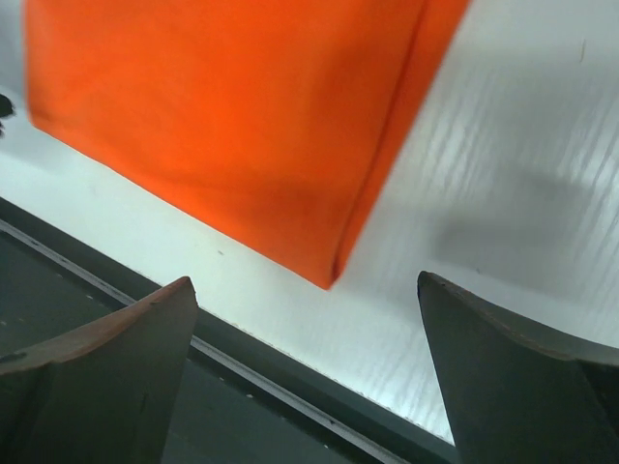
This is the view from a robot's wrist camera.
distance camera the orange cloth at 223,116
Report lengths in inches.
Looks like 7.4 inches.

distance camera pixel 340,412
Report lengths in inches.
Looks like 7.8 inches.

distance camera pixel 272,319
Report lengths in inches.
Looks like 8.1 inches.

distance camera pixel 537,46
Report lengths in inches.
Looks like 5.1 inches.

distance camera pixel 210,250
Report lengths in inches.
Looks like 8.6 inches.

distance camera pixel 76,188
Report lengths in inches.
Looks like 10.5 inches.

